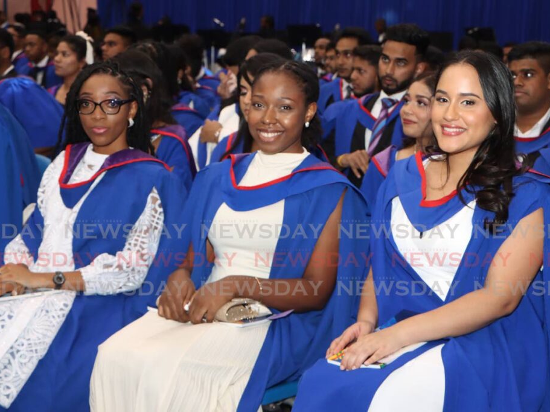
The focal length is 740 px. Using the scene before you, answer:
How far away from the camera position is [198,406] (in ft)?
7.67

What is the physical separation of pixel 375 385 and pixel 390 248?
0.55 meters

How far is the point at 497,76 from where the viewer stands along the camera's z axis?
221 cm

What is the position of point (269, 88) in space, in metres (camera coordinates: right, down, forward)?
(-0.02, -0.44, 2.78)

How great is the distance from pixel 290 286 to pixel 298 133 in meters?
0.61

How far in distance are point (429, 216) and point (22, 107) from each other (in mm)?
3617

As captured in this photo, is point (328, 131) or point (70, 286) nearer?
point (70, 286)

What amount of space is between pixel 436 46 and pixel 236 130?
28.7ft

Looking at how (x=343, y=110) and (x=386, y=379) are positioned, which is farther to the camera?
(x=343, y=110)

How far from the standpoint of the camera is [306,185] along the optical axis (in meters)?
2.66

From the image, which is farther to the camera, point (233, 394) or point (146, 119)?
point (146, 119)

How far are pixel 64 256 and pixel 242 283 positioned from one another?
2.68 ft

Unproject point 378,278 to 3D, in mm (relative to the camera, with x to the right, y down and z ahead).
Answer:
(337, 235, 2411)

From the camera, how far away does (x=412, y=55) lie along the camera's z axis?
4.72 meters

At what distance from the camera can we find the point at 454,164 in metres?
2.36

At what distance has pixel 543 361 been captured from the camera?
2.16m

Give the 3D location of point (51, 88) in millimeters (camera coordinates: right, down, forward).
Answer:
(-1967, -1029, 6565)

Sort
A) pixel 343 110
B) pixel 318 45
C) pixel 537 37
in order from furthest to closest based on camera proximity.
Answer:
pixel 537 37, pixel 318 45, pixel 343 110

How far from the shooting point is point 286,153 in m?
2.82

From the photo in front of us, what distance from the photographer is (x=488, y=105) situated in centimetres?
221

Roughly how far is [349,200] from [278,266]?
35 centimetres

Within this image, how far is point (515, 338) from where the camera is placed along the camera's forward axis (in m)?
2.19

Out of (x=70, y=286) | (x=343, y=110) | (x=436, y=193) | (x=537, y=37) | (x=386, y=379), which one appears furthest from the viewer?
(x=537, y=37)
